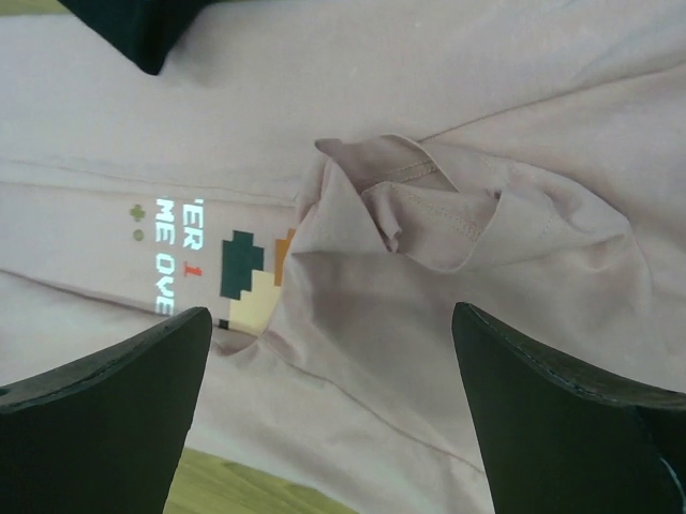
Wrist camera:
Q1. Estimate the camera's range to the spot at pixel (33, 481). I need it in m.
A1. That's 0.07 m.

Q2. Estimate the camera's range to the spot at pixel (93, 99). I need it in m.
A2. That's 0.25 m.

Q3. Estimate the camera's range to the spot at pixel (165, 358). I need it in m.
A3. That's 0.11 m.

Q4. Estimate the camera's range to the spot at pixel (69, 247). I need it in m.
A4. That's 0.28 m.

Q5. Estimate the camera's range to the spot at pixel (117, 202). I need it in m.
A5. That's 0.26 m.

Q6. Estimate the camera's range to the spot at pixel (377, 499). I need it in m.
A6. That's 0.23 m.

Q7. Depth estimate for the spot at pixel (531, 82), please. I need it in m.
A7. I'd say 0.18 m.

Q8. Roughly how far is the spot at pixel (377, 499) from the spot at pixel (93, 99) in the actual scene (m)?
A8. Close to 0.29 m.

